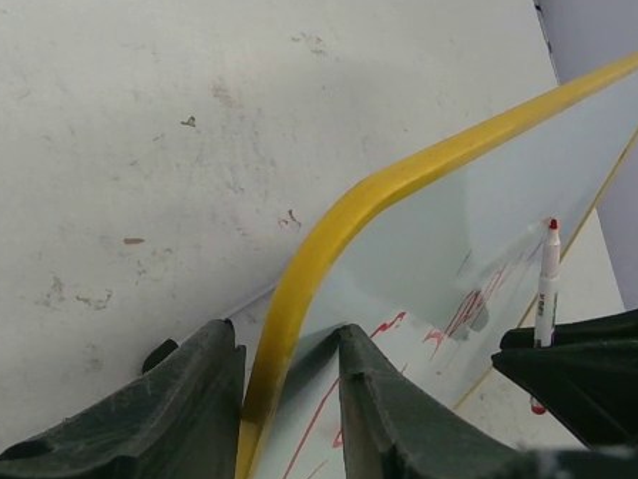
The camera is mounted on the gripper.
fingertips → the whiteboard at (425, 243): 4.3cm
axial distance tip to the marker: 11.6cm
